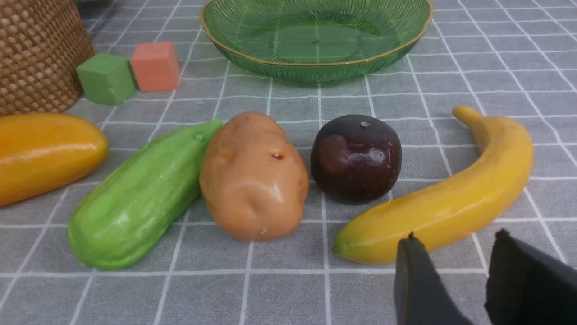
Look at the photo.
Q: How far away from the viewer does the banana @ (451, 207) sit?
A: 24.2 cm
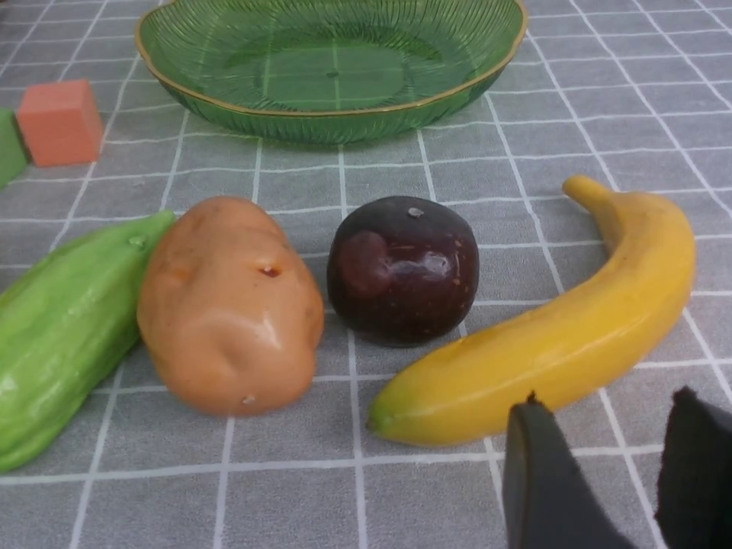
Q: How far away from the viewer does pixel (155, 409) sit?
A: 27.1 cm
